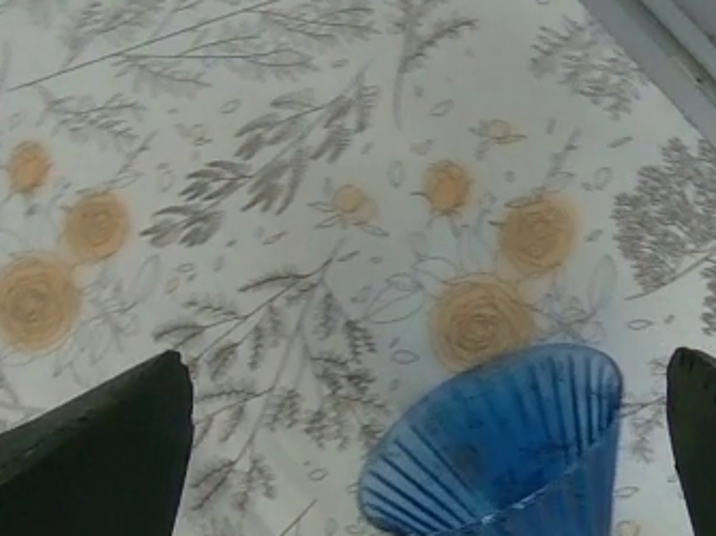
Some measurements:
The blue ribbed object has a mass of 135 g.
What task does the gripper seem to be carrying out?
Probably reaching to grasp an object
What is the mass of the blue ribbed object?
135 g
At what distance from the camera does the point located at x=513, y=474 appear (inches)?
11.3 inches
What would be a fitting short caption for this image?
Blue ribbed vessel on a floral surface
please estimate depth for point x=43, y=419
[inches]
4.5 inches
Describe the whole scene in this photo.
A blue, translucent, ribbed object with a wide opening lies on a pale surface printed with orange flowers and grey-brown leafy sprigs. Two dark gripper fingers reach in from the lower left and right edges. A light grey strip crosses the top right corner.
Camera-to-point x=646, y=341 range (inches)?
12.1 inches
